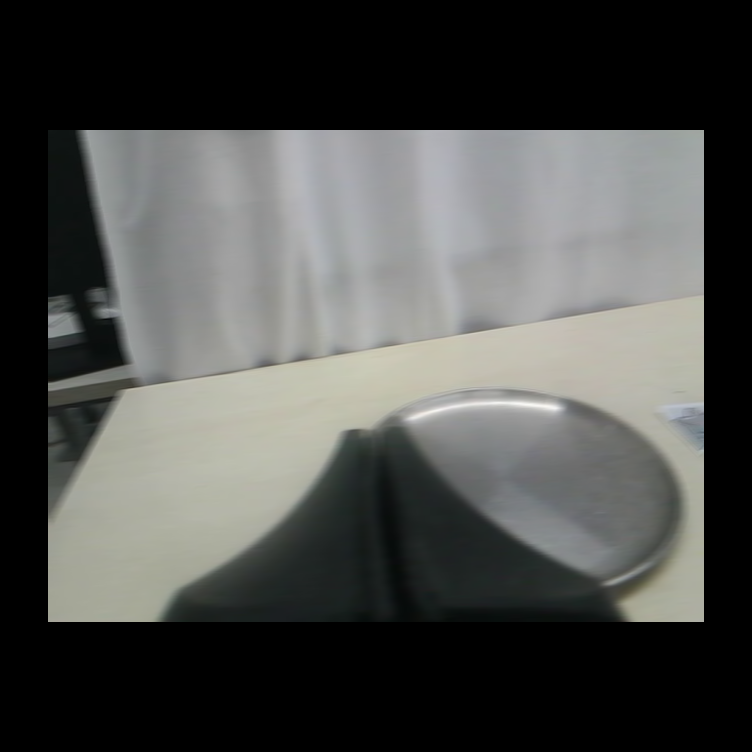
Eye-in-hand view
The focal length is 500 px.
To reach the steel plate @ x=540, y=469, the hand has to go right.
